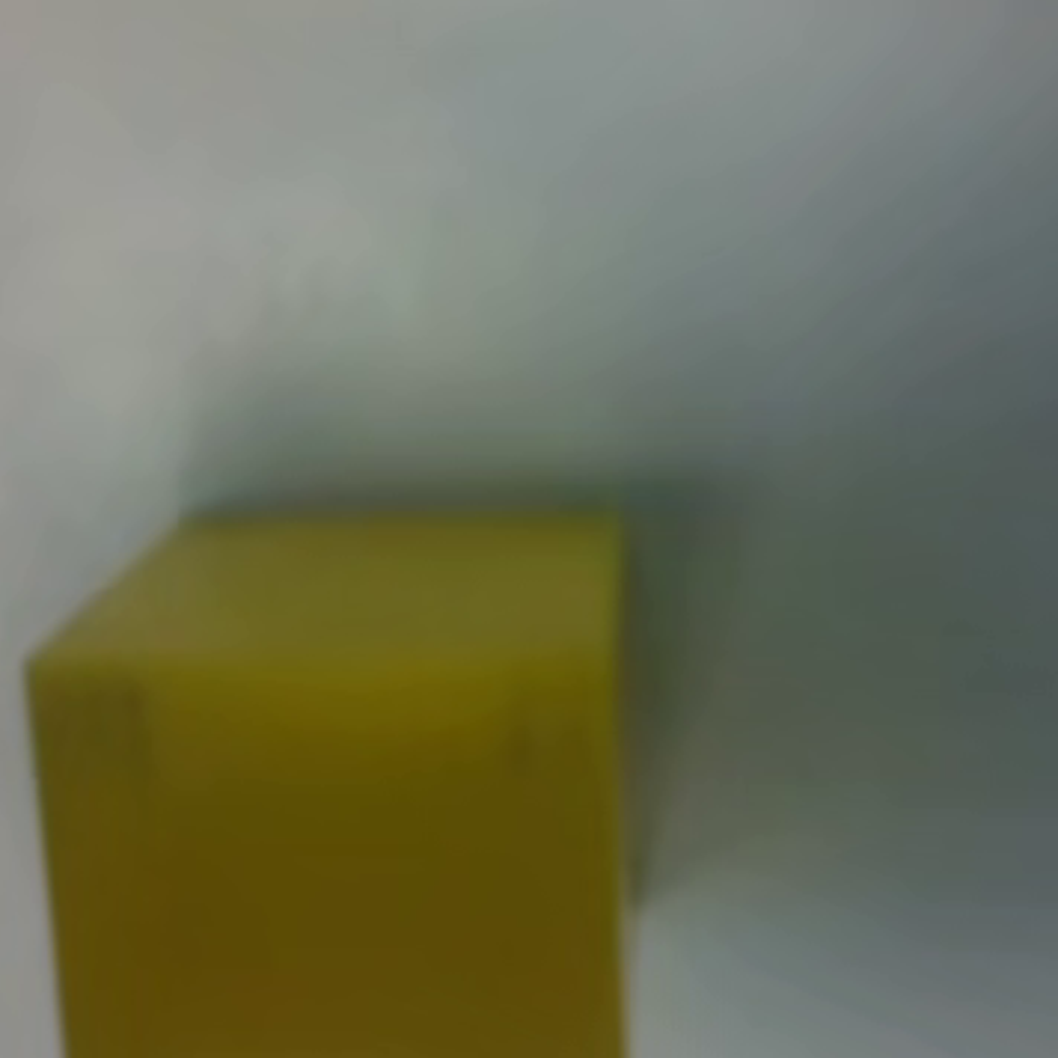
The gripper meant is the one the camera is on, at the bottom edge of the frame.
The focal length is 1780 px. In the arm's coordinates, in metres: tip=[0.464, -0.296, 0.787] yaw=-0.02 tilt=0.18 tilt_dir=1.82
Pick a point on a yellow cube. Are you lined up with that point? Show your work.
Yellow cube: pixel (337, 851)
Going straight down, the gripper lands at: (622, 989)
Gap right in the picture ≈ -0.019 m
Gap up in the picture ≈ 0.010 m
Picture right, in the arm's axes = (cos(yaw), sin(yaw)) = (cos(-0.02), sin(-0.02)) = (1.000, -0.020)
Picture up, in the arm's axes = (-sin(yaw), cos(yaw)) = (0.020, 1.000)
Move = gap right · picture right + gap up · picture up = -0.019 · (1.000, -0.020) + 0.010 · (0.020, 1.000) = (-0.019, 0.010) m
Goal = tip + move = (0.464, -0.296) + (-0.019, 0.010) = (0.445, -0.286) m
Distance to move = √((-0.019)² + 0.010²) = 0.021 m
Lined up (within 0.02 m)? 0.021 ≥ 0.02, so no
